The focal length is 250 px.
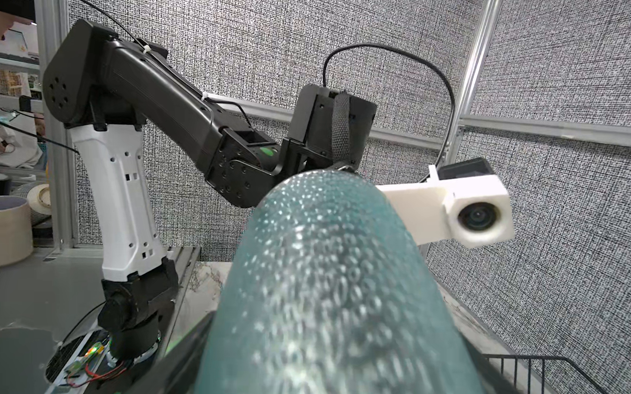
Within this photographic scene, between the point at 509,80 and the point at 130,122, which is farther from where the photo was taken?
the point at 509,80

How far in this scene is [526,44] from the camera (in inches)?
24.39

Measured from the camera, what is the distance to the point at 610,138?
1.459 ft

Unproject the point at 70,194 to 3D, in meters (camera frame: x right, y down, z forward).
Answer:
(-0.575, -0.007, 0.604)

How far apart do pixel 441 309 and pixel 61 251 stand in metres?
0.83

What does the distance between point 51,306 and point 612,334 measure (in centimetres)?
102.1

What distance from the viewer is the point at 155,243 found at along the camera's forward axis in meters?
0.38

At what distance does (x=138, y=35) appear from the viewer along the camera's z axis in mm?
549

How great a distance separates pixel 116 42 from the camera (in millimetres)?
278

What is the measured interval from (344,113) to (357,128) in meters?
0.02

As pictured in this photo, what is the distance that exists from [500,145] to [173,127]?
0.78 meters

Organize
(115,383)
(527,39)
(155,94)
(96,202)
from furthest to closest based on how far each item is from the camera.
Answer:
(527,39) → (115,383) → (96,202) → (155,94)

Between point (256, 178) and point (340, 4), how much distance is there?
0.61 meters

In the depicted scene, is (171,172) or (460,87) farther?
(460,87)

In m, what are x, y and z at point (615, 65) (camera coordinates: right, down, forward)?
(0.591, -0.243, 0.464)

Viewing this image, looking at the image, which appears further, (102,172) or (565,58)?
(565,58)

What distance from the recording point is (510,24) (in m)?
0.66

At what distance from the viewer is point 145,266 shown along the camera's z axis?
0.37 meters

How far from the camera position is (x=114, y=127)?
1.067 ft

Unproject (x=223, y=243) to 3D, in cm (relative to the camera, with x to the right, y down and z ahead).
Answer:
(-26.6, 12.4, 74.2)

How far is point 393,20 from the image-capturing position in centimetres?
66.6

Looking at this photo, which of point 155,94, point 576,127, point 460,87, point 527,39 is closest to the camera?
point 155,94

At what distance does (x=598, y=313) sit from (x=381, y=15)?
30.84 inches
